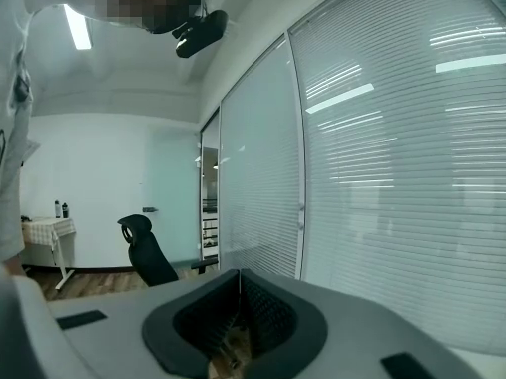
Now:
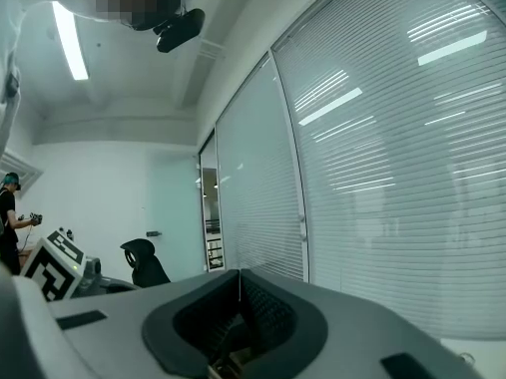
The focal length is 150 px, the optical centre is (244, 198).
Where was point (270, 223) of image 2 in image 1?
[269, 209]
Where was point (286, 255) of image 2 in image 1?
[281, 241]
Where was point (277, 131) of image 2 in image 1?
[285, 116]
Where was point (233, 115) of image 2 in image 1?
[240, 95]
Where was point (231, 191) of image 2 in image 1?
[230, 173]
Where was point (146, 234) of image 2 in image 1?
[142, 210]
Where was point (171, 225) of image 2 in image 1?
[167, 202]
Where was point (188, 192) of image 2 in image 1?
[186, 171]
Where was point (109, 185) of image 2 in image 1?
[107, 158]
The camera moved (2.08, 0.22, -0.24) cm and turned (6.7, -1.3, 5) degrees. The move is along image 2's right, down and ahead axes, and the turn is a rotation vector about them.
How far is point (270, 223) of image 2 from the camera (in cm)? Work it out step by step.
Same point in image 1: (269, 209)
Lens distortion: small
With the camera's turn undone = (269, 209) rotated by (-6.7, 1.3, -5) degrees = (275, 224)
Parallax in x = 275 - 270 = 5 px, too small to triangulate
Depth ≈ 92.3 cm
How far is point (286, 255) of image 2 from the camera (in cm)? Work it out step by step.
Same point in image 1: (281, 241)
Lens distortion: small
With the camera's turn undone = (281, 241) rotated by (-6.7, 1.3, -5) degrees = (291, 257)
Parallax in x = 291 - 286 = 5 px, too small to triangulate
Depth ≈ 80.1 cm
